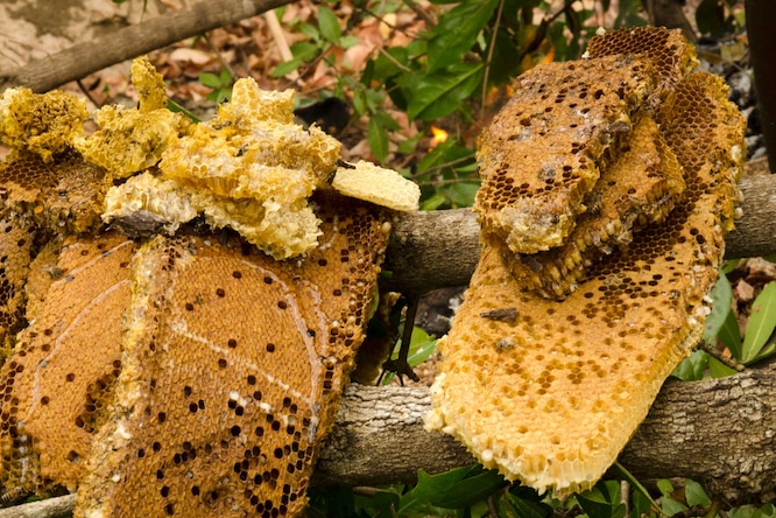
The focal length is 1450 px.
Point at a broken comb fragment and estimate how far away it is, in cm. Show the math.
Location: (615, 305)
Edges: (500, 469), (717, 77)
Apparent size = √((717 − 500)² + (469 − 77)²) = 448 px
Physical size ≈ 24.5 cm
Depth = focal length × physical size ÷ apparent size = 1450 × 24.5 ÷ 448 = 79.3 cm
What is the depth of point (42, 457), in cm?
79.5
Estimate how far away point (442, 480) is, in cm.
79.9
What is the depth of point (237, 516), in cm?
77.8
